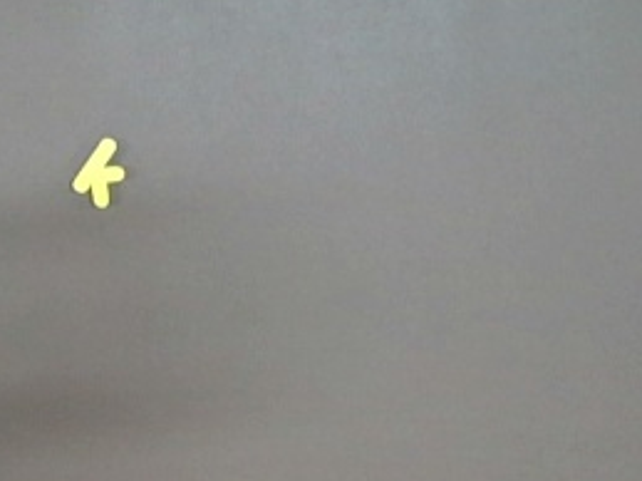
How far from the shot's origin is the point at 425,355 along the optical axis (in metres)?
0.560

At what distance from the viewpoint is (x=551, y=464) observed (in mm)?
582

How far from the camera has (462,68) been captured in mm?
541

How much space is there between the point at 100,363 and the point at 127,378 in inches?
0.70

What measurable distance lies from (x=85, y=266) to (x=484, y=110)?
235 millimetres

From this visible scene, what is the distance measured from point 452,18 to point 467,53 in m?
0.020

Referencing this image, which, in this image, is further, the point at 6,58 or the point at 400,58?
the point at 400,58

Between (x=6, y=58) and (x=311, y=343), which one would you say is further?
(x=311, y=343)

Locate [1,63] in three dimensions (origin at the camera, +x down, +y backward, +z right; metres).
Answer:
(-0.093, -0.501, -0.169)

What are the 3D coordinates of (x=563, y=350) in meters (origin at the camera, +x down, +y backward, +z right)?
(0.065, -0.573, 0.140)

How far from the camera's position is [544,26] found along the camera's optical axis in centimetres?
54.6

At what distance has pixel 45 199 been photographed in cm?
51.4

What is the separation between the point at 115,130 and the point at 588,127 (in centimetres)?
26.1

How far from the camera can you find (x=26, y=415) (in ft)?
1.728

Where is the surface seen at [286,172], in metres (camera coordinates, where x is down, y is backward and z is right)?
(-0.036, -0.533, -0.020)

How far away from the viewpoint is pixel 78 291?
52.3 cm

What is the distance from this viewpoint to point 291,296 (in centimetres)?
54.2

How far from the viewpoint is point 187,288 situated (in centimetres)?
53.2

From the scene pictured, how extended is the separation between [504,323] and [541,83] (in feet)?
0.442

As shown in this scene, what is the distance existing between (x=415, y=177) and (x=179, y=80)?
0.139 metres
